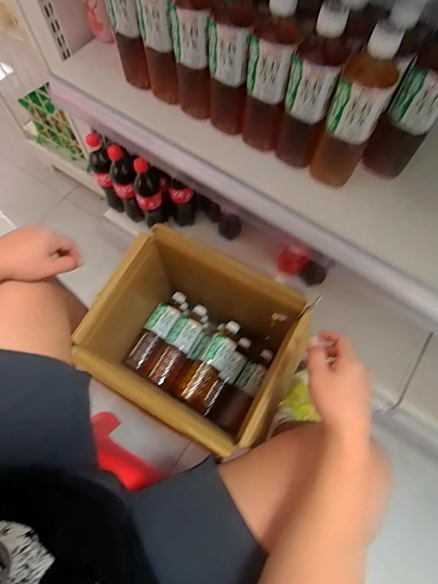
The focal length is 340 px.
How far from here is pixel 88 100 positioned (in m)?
0.60

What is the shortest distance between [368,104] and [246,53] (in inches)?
6.68

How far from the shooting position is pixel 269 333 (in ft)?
2.70

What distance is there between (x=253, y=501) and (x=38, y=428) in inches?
11.12

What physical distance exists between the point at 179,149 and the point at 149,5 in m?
0.19

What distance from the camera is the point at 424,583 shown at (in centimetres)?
82.9

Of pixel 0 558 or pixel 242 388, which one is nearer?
pixel 0 558

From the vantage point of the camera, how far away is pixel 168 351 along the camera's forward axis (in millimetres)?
766

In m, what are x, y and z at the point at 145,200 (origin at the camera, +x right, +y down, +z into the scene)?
(-0.173, -0.216, 0.806)

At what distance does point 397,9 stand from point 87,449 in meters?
0.63

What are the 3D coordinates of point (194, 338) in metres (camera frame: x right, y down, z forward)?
(-0.057, 0.106, 0.779)

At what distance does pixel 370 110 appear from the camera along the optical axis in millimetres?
392

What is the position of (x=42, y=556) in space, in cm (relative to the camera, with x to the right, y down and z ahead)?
(-15.1, 22.7, 29.3)

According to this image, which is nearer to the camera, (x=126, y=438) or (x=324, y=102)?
(x=324, y=102)

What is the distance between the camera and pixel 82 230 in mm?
1122

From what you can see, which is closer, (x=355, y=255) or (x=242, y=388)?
(x=355, y=255)

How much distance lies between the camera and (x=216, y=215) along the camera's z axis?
3.004 feet

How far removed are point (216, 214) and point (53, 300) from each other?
1.651 feet

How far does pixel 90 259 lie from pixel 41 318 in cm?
56.3

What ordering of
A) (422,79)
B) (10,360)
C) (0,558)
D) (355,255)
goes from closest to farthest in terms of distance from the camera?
(0,558) < (422,79) < (10,360) < (355,255)

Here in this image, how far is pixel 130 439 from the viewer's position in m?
0.85

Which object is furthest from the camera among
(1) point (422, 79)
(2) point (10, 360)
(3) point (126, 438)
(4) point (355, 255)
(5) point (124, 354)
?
(3) point (126, 438)

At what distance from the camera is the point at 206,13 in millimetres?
426
